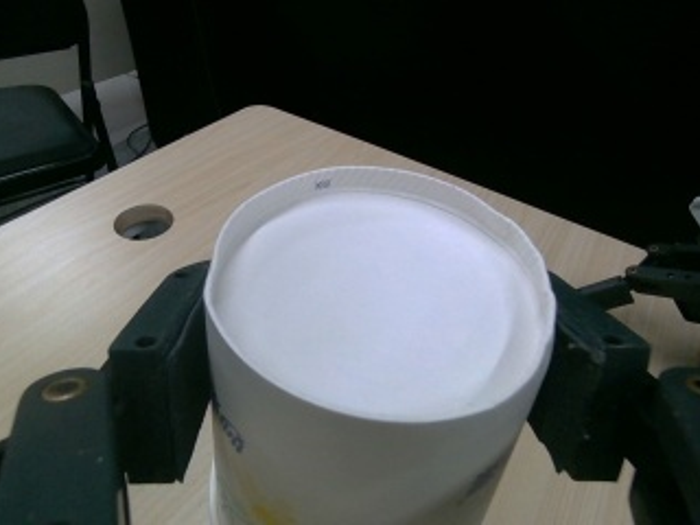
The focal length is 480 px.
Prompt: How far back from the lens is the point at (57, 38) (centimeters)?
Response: 77.8

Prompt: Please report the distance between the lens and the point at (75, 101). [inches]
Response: 54.7

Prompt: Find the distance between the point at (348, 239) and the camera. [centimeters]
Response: 9.1

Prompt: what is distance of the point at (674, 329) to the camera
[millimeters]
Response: 373

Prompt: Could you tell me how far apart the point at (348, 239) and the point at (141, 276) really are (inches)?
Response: 11.8

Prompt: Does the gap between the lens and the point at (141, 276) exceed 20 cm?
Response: Yes.

